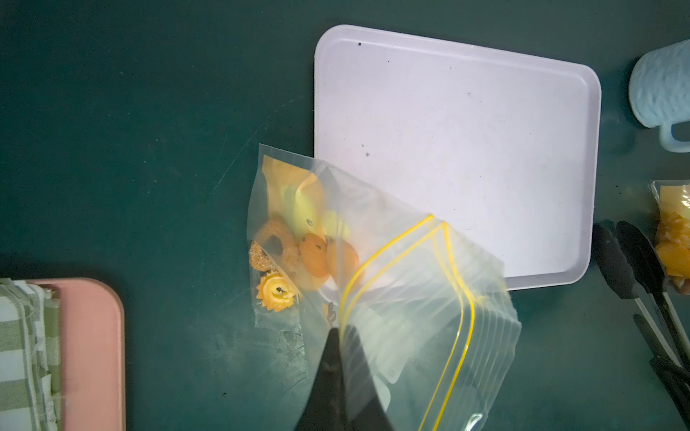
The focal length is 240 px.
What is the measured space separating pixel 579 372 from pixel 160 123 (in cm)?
60.7

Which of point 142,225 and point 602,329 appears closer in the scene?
point 142,225

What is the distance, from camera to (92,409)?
21.6 cm

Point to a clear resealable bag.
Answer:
(411, 299)

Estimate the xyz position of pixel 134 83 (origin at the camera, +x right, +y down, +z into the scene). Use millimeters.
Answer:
(-182, -103, 214)

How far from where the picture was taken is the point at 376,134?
263 mm

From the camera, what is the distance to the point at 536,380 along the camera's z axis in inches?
13.24

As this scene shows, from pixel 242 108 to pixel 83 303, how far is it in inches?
8.33

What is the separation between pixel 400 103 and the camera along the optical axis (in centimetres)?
26.7

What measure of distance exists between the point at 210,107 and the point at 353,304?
0.744ft

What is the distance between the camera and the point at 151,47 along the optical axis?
0.215 m

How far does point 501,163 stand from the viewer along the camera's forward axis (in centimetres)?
30.2

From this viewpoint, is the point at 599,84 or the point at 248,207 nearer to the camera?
the point at 248,207

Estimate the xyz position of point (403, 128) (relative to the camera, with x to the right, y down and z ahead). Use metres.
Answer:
(0.069, -0.082, 0.270)

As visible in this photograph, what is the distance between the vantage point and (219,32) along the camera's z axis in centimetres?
22.6

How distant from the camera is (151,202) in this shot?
22.2cm

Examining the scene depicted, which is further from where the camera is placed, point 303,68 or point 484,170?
point 484,170

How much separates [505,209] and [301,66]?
0.950 ft
